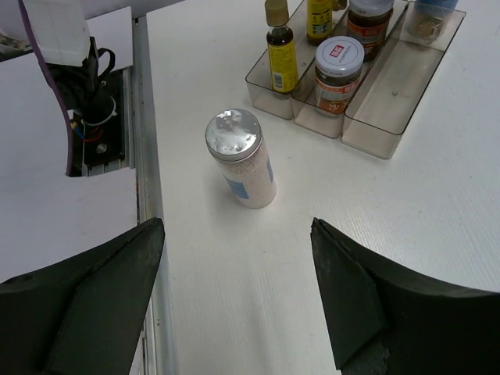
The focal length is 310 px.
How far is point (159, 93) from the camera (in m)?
0.560
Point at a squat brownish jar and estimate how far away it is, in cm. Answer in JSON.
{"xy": [369, 16], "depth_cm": 42.5}
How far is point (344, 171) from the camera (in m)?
0.433
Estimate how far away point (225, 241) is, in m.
0.423
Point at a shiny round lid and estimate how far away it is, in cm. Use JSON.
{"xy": [233, 133], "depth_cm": 30.9}
